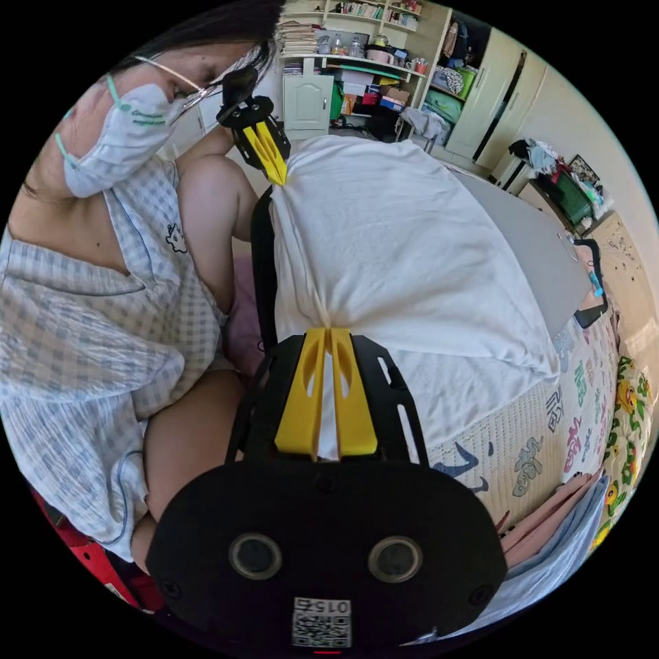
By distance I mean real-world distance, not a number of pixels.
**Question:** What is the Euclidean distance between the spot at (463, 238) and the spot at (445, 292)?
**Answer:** 4 inches

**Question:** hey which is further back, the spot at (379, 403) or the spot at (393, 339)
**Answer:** the spot at (393, 339)

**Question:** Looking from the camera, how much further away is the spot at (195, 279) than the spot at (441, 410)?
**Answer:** 4 inches

